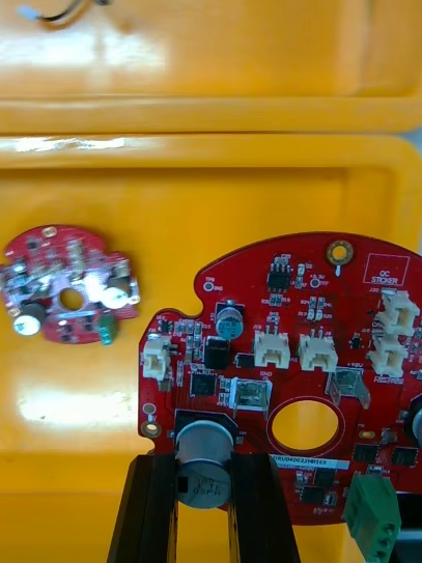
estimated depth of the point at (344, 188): 10.1 inches.
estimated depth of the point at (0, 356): 11.6 inches.
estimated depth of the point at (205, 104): 7.1 inches.
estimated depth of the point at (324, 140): 7.4 inches.
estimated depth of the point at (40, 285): 10.5 inches.
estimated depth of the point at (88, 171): 9.8 inches.
